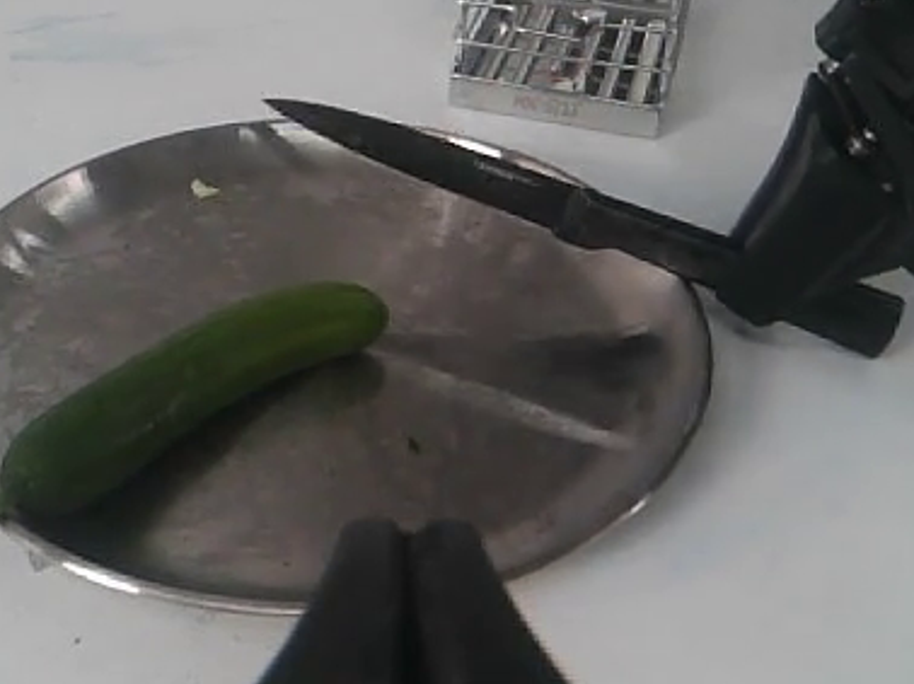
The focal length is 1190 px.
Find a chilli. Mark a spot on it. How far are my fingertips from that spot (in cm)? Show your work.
Where the fingertips would meet: at (408, 606), depth: about 12.0 cm
Chilli: at (189, 390), depth: about 35.5 cm
Forward = object depth - fingertip depth = 35.5 - 12.0 = 23.5 cm
Right of the fingertips: about -6.2 cm
Down from the fingertips: about -0.2 cm
Total distance = sqrt(forward^2 + right^2 + down^2) = sqrt(23.5^2 + (-6.2)^2 + (-0.2)^2) = 24.3 cm
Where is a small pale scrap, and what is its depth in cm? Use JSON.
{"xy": [204, 189], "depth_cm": 45.8}
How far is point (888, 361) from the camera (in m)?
0.41
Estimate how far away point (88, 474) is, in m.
0.33
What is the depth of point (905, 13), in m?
0.35
